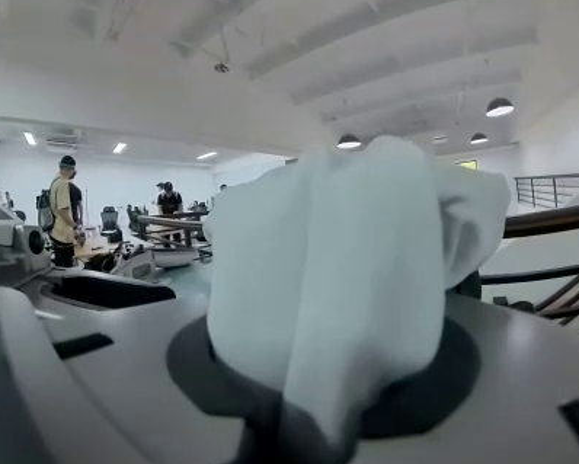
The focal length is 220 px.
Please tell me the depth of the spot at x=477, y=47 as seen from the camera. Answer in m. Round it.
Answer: 2.2
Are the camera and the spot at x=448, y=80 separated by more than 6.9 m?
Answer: no
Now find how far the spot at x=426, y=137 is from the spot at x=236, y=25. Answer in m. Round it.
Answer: 6.0
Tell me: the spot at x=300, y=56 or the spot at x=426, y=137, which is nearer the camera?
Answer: spot at x=300, y=56
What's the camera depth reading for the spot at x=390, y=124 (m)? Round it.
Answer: 5.6
